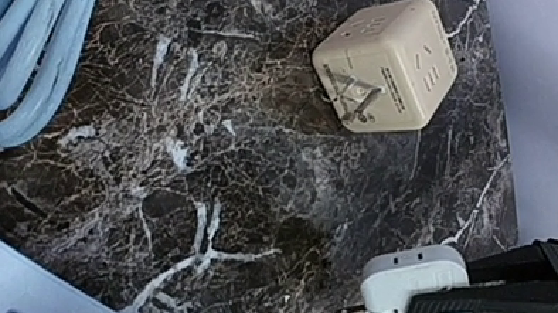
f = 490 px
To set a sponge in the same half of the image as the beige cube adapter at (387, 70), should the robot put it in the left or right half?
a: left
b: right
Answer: b
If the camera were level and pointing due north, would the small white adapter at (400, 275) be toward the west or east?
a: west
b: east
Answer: b
